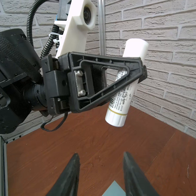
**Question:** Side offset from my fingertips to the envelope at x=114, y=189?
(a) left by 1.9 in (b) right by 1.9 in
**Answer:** b

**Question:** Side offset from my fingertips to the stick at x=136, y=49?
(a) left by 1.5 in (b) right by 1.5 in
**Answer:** b

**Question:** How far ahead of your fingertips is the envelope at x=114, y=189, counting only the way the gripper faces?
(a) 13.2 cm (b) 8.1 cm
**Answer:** a

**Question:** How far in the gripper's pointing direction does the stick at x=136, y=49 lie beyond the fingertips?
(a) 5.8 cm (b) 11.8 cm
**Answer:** a

